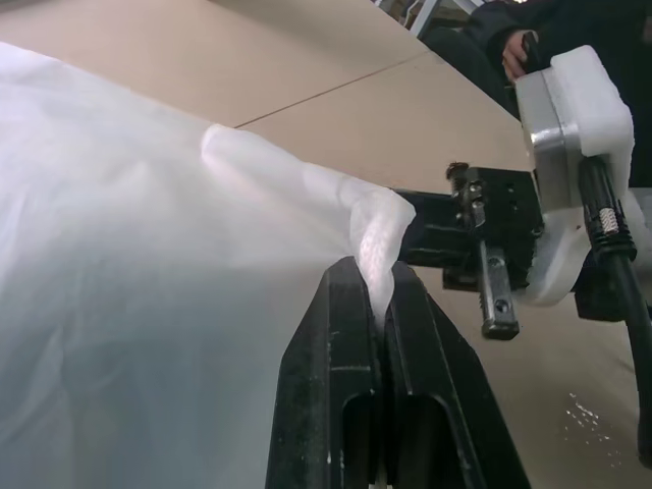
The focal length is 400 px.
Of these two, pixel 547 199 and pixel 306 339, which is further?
pixel 547 199

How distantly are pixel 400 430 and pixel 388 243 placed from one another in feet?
0.116

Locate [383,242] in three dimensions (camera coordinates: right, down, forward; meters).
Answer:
(0.011, -0.001, 0.081)

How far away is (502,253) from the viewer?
0.493ft

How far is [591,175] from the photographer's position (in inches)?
4.51

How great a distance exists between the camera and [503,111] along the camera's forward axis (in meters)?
0.551

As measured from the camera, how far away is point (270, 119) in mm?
292

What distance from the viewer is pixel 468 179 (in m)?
0.154

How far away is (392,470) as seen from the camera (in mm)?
63

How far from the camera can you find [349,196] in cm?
10.4

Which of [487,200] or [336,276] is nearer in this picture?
[336,276]

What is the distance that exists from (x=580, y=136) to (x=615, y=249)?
0.032 m

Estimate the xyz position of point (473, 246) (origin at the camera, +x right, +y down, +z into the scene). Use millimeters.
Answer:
(56, 0, 154)

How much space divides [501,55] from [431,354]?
0.920m

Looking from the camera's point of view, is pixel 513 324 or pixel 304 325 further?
pixel 513 324

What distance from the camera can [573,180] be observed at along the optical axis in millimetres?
123

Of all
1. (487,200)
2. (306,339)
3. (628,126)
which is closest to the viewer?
(306,339)

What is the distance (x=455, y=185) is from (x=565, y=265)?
1.98 inches

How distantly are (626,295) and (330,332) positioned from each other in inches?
3.02

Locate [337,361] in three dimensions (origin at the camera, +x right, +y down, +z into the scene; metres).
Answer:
(0.002, 0.018, 0.061)

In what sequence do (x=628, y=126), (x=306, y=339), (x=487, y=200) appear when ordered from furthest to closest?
(x=487, y=200) → (x=628, y=126) → (x=306, y=339)

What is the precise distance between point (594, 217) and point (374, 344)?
8.7 centimetres

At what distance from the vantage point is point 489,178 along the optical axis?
15.1 cm
